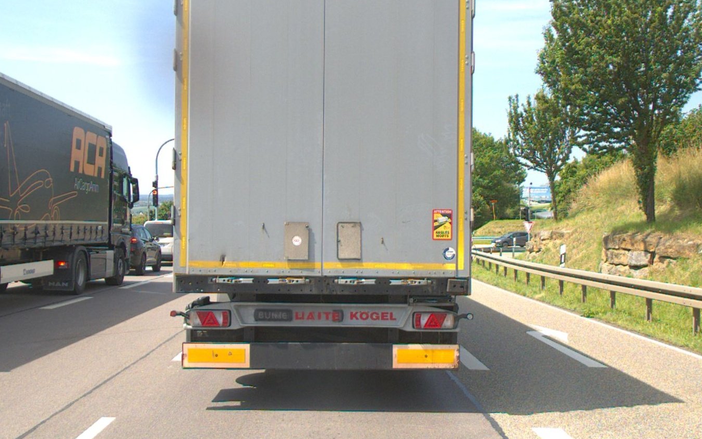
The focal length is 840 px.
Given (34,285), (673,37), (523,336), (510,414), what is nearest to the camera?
(510,414)

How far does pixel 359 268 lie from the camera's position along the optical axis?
706cm

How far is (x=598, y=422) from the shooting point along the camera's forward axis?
7121 mm

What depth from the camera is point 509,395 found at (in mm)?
8066

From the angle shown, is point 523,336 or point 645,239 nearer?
point 523,336

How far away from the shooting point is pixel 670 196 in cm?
2595

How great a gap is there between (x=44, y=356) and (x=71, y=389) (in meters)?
2.25

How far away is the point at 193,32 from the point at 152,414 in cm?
307

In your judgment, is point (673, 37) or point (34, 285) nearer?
point (34, 285)

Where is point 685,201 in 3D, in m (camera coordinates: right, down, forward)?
(9.78, -0.50, 24.87)

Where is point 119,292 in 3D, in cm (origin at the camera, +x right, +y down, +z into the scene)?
(-573, 171, 2067)

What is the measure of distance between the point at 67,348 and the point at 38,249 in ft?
24.6

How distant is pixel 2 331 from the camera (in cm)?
1239

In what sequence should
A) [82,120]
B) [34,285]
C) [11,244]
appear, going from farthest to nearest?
[82,120], [34,285], [11,244]

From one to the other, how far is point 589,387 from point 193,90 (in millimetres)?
4836

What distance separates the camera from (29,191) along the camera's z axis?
1567 cm

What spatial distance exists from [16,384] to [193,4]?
3.97 metres

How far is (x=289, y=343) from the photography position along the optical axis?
26.8 ft

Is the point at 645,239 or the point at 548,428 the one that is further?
the point at 645,239

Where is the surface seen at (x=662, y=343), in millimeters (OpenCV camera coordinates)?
(4576, 1734, 12447)

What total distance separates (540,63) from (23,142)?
1394 centimetres

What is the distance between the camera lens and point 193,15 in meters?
7.06

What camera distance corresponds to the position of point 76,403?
7.33 m
